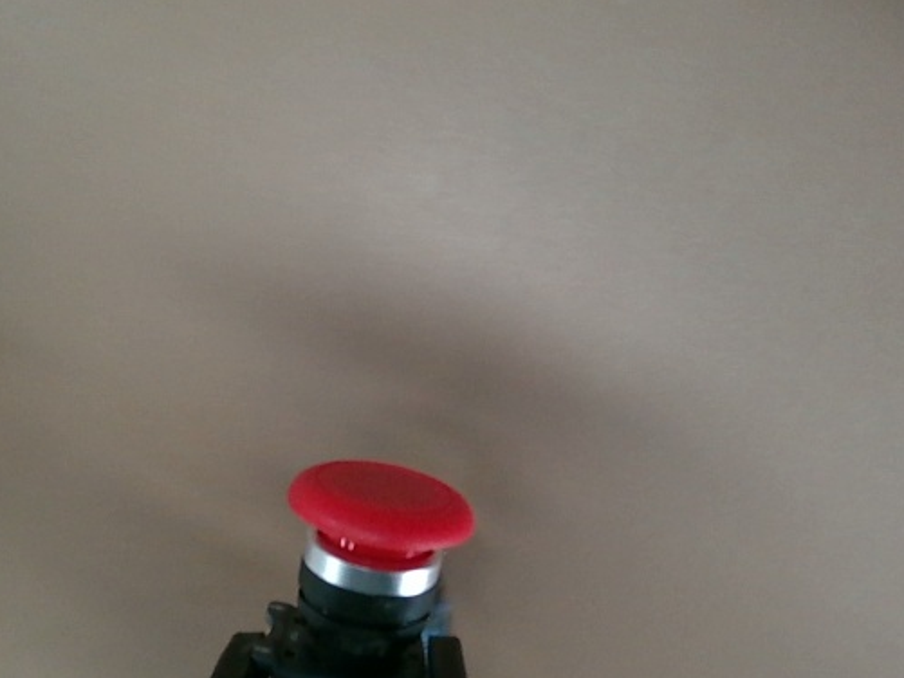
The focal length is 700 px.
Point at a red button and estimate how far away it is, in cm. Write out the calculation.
Position in the image: (381, 516)
Opposite edges: (289, 497), (470, 533)
Size in pixels = sqrt((470 - 289)**2 + (533 - 497)**2) = 185 px
True size ~ 3.9 cm
Distance from the camera = focal length * true size / size in pixels = 700 * 3.9 / 185 = 14.8 cm
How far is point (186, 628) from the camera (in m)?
0.40
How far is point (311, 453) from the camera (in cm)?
37.1
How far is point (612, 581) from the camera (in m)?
0.37
